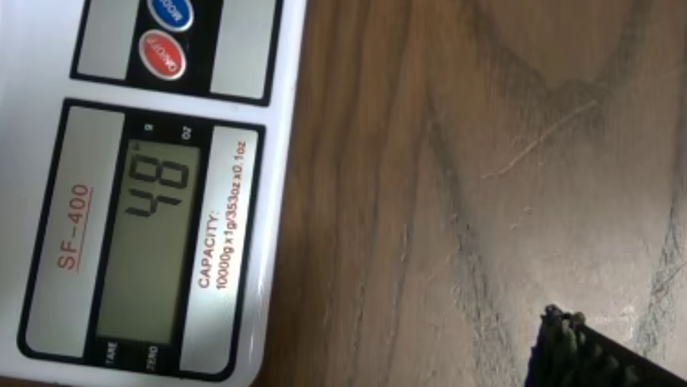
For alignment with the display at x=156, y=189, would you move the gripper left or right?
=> left
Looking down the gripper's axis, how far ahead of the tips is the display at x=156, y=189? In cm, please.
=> 6.8 centimetres
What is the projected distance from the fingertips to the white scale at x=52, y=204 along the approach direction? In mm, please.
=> 64 millimetres
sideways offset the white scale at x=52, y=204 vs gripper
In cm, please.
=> left 5.4 centimetres
